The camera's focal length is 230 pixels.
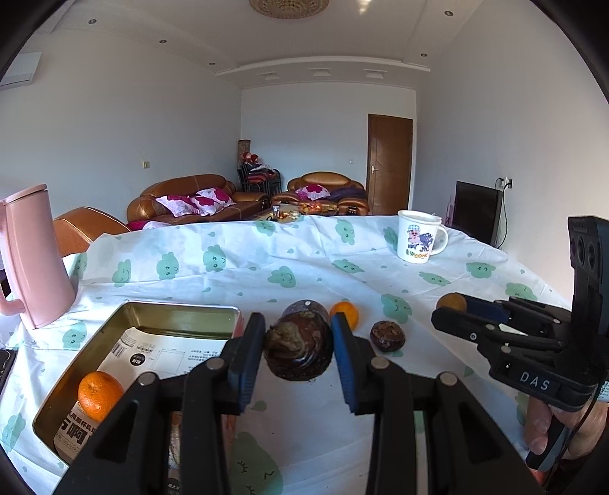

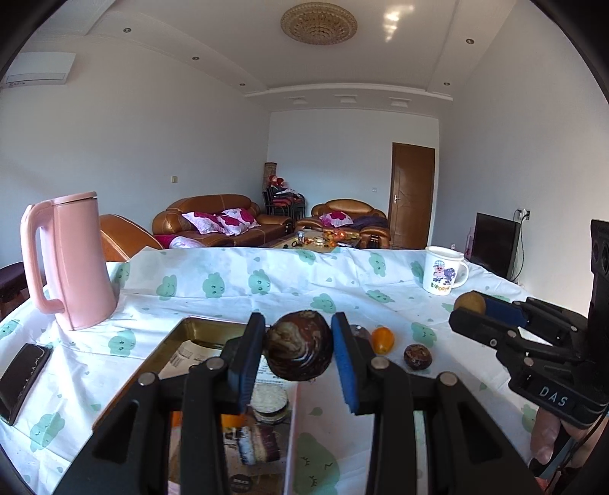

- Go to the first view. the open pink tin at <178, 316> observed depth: 22.5 cm
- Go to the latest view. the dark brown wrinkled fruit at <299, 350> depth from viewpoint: 10.4 cm
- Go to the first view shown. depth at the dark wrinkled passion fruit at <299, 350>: 10.4 cm
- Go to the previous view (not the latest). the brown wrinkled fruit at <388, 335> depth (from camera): 22.2 cm
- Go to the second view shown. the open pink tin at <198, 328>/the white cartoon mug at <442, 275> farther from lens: the white cartoon mug
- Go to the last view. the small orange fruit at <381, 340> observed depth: 27.4 cm
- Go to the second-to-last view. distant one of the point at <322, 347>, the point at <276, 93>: the point at <276, 93>
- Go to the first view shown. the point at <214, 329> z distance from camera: 23.3 cm
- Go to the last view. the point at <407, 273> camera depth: 54.0 cm
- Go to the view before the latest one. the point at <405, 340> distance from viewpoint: 23.6 cm
